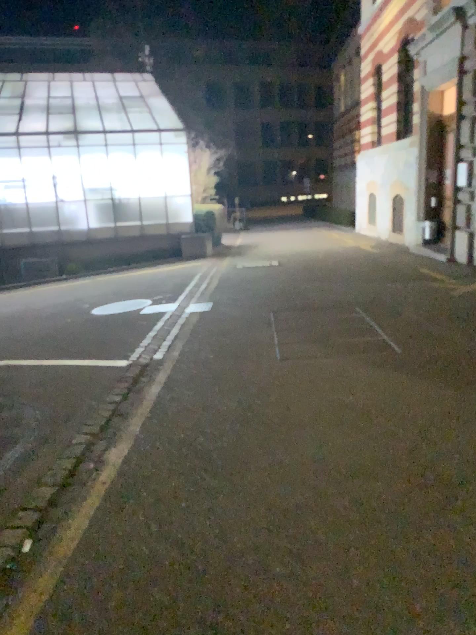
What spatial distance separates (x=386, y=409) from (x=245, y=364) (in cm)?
159

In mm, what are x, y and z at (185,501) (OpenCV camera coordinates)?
(-264, 985, 2705)

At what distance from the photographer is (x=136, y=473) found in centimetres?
304

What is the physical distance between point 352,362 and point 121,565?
294cm

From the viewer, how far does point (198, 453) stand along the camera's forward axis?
3.22 meters

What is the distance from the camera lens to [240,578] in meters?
2.12

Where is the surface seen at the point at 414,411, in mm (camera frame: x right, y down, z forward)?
(1205, 688, 3557)

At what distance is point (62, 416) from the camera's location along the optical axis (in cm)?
394

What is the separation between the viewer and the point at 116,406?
162 inches

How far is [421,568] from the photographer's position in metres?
2.09

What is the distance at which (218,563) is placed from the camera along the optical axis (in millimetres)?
2219

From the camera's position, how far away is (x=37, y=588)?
7.04 ft

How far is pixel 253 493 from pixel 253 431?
0.77 meters

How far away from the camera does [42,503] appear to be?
279cm

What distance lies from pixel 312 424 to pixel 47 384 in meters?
2.46

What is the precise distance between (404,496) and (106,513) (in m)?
1.50

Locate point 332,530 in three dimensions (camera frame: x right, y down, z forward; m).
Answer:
(0.43, 0.99, 2.36)
